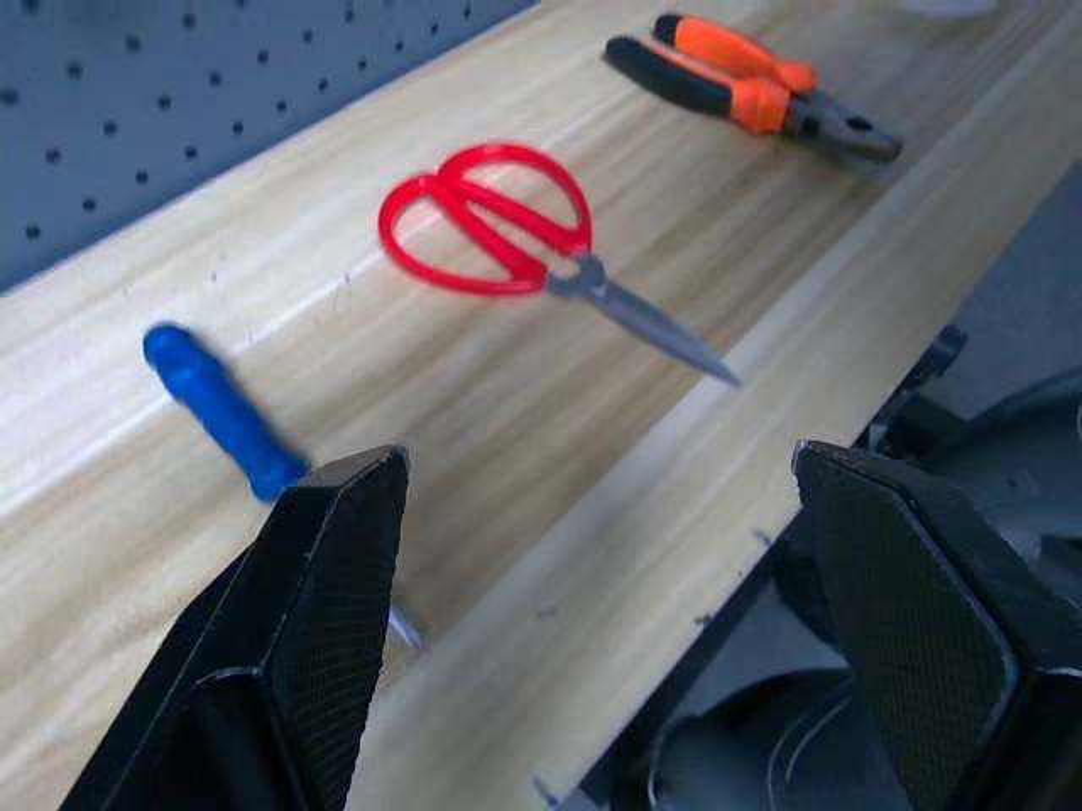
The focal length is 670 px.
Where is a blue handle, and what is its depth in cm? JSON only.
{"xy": [193, 375], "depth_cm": 23.4}
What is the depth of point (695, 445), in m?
0.230
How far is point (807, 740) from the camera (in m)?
0.236
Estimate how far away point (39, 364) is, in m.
0.254
